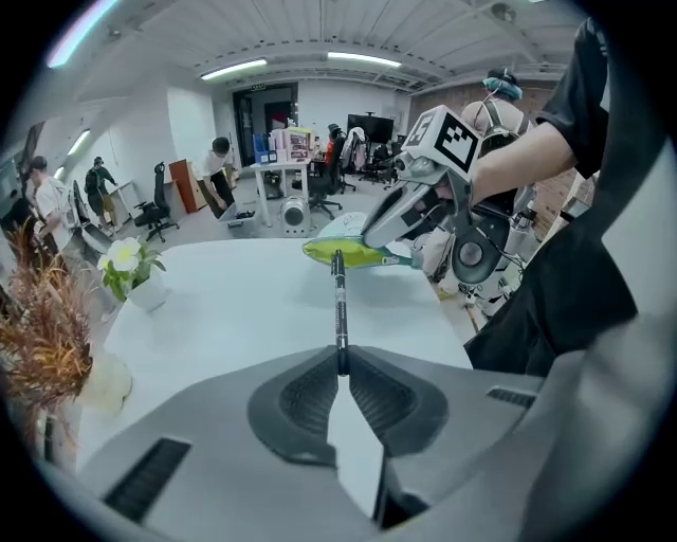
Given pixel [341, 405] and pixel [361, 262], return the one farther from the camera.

Pixel [361, 262]

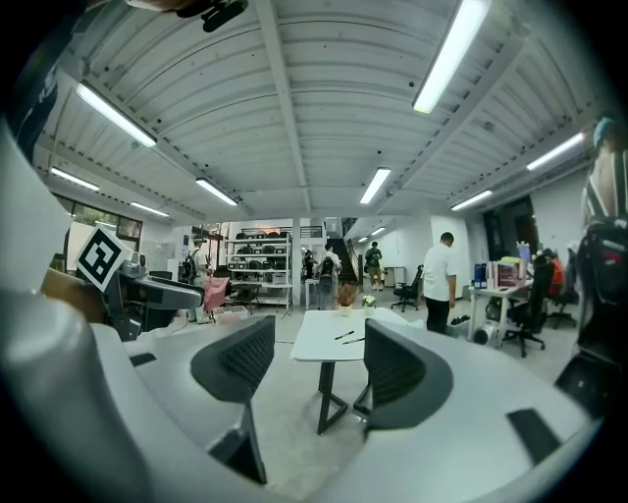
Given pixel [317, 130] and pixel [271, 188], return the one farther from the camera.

Pixel [271, 188]

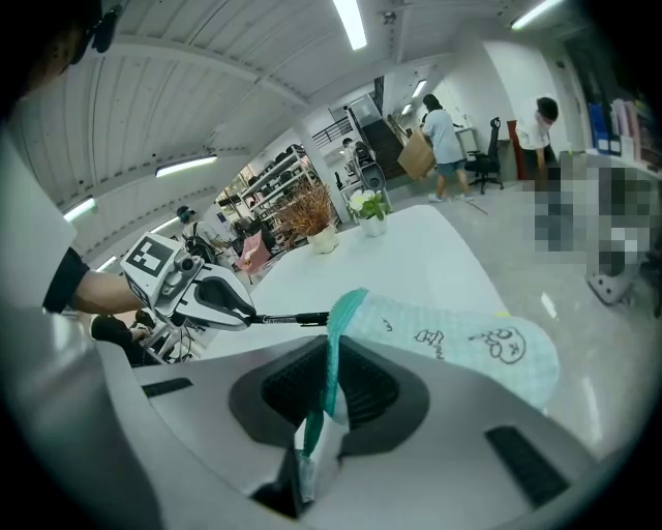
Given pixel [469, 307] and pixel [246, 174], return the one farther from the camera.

Pixel [246, 174]

